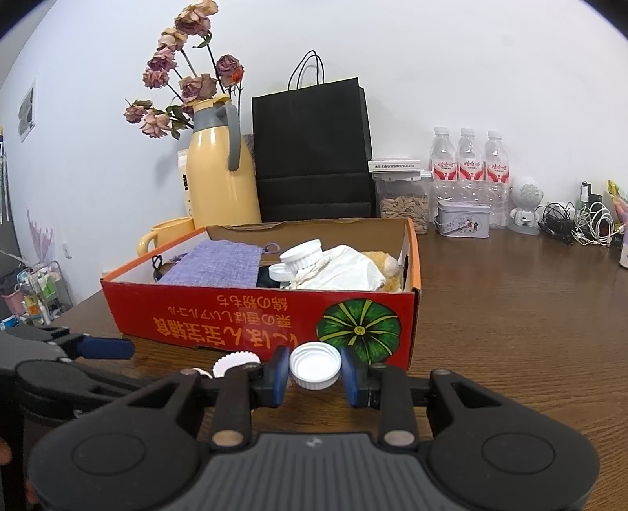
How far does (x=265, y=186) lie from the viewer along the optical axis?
0.630 meters

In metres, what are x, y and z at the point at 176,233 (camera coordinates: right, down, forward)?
(-0.278, -0.100, 0.532)

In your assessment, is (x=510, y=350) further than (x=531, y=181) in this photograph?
No

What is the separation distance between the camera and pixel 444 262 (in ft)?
1.338

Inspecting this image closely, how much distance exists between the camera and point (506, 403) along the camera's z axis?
6.2 centimetres

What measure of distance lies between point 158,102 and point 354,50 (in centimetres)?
63.5

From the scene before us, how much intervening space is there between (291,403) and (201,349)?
116 mm

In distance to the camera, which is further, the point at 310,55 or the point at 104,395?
the point at 310,55

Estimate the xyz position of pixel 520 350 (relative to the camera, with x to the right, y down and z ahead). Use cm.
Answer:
(18.2, 5.9, 20.7)

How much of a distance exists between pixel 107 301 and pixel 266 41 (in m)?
0.726

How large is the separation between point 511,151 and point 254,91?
26.12 inches

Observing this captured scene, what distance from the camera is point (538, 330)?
0.224 metres

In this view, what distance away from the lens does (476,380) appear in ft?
0.616

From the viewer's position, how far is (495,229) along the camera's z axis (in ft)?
1.831

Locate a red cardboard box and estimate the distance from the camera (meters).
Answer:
[220,314], 0.226 meters

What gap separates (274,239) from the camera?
0.441m

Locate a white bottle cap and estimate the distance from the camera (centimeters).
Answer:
[314, 365], 12.7 centimeters

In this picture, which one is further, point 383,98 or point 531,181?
point 383,98

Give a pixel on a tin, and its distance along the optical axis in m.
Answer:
[463, 221], 0.507 m

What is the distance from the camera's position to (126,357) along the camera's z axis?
0.216 metres
